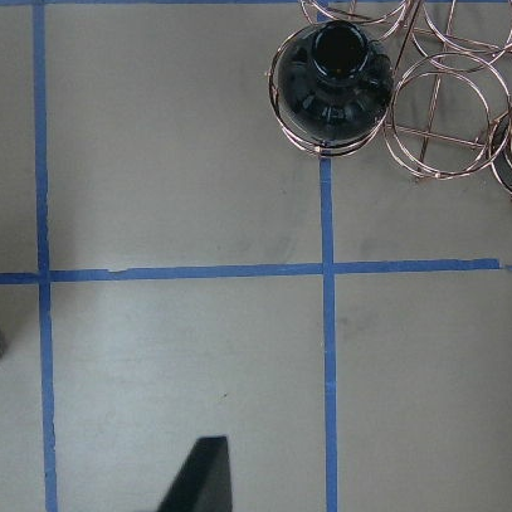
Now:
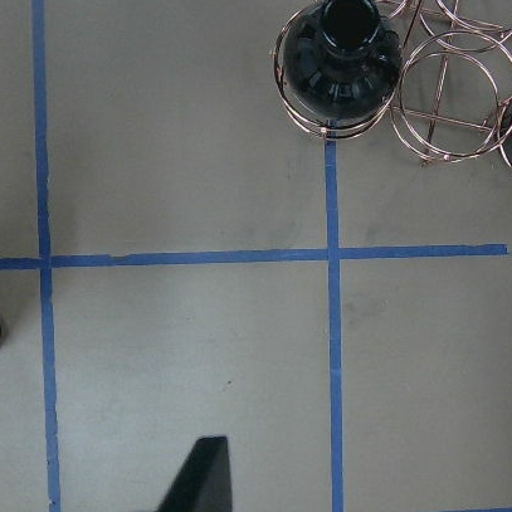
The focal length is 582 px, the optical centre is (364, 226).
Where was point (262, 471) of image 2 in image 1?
[257, 483]
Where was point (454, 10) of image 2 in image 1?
[446, 30]
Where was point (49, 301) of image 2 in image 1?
[48, 315]
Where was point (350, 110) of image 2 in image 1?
[343, 130]
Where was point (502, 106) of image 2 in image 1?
[493, 124]
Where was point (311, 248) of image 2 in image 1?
[306, 263]
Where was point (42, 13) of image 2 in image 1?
[42, 32]
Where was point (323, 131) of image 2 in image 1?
[317, 150]
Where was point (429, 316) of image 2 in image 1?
[422, 330]
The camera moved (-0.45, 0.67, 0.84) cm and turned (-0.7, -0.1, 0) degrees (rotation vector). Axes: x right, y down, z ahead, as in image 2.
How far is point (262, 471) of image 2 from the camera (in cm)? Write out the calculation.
Match in image 1: (257, 483)
Lens distortion: small
Without the rotation = (257, 483) rotated by (0.7, 0.1, 0) degrees = (259, 474)
Shift in x = 259 - 262 = -3 px, too small to triangulate
Depth by eye ≈ 50.9 cm
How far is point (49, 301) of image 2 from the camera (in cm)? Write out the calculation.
Match in image 1: (48, 315)
Lens distortion: small
Without the rotation = (48, 315) rotated by (0.7, 0.1, 0) degrees = (50, 308)
Shift in y = 308 - 301 = 7 px, too small to triangulate
Depth by eye ≈ 49.4 cm
